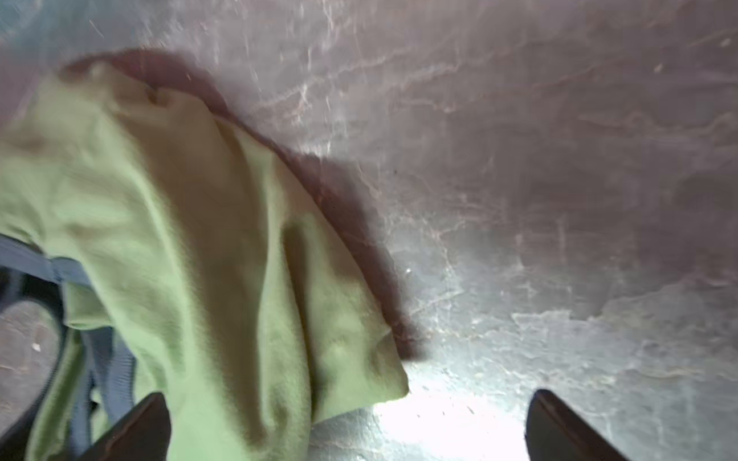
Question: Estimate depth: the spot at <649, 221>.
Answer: roughly 14.0 cm

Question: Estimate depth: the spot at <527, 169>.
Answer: roughly 15.4 cm

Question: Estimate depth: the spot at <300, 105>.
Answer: roughly 19.5 cm

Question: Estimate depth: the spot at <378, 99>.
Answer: roughly 17.8 cm

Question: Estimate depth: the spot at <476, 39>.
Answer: roughly 15.9 cm

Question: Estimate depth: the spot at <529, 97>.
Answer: roughly 15.2 cm

